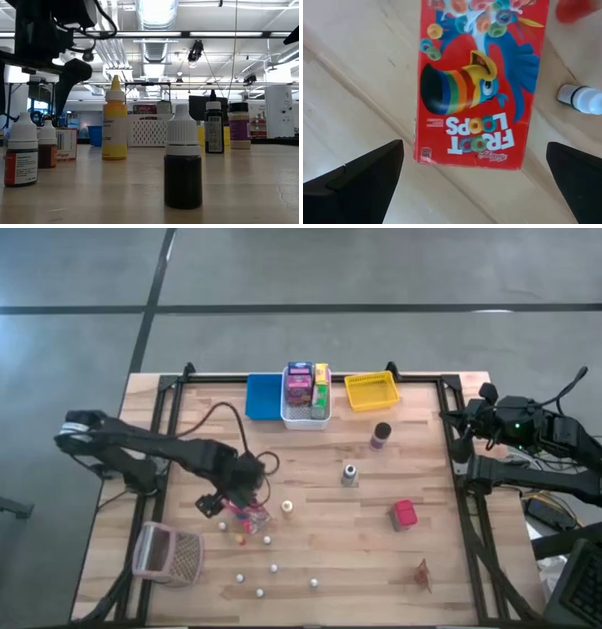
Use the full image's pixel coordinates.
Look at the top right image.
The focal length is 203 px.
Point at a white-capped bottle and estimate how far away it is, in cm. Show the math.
Pixel: (586, 99)
Endpoints: (583, 112), (588, 86)
Apparent span = sqrt((588 - 583)^2 + (112 - 86)^2) = 26 px
Real span ≈ 1.8 cm
Distance from the camera = focal length * real span / apparent span = 203 * 1.8 / 26 = 14.1 cm
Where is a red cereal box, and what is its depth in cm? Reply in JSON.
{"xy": [479, 81], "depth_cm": 12.3}
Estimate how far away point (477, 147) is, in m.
0.134
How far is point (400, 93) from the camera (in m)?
0.166
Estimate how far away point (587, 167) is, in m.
0.078
